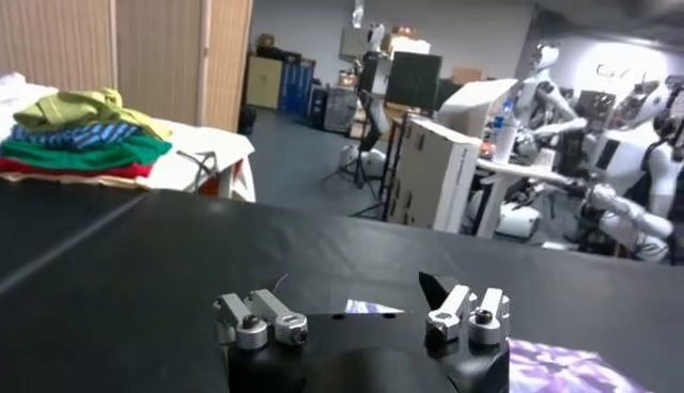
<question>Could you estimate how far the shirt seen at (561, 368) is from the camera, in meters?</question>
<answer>0.314 meters</answer>
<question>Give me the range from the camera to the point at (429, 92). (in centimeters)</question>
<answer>214.8 centimeters</answer>
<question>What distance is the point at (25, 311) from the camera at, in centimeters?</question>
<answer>32.1 centimeters</answer>
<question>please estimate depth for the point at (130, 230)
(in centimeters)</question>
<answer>48.4 centimeters</answer>
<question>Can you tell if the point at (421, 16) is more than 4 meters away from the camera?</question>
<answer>yes</answer>
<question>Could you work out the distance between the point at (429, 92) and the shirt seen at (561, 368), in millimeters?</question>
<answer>2029 millimeters</answer>
